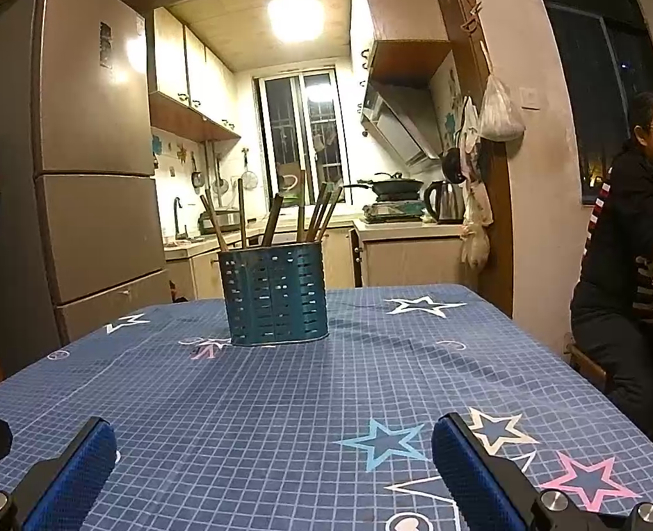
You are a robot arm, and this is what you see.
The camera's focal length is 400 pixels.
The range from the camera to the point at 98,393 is 40 cm.
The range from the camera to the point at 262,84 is 351 cm.
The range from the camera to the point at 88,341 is 63 cm.
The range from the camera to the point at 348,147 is 356 cm.
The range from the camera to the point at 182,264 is 178 cm.
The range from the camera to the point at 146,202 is 126 cm.
